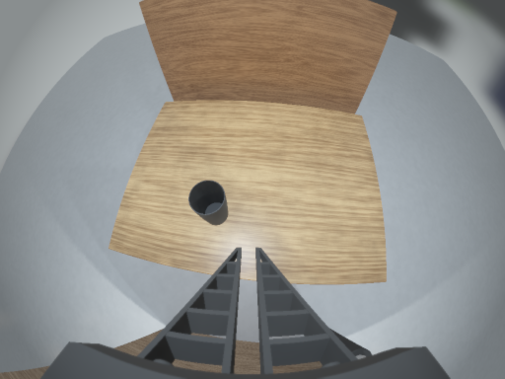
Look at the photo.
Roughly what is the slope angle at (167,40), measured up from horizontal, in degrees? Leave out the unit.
90
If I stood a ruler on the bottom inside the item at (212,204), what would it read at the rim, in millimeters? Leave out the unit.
107
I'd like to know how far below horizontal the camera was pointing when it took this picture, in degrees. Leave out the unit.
65
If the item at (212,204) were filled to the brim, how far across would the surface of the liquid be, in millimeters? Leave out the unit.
75
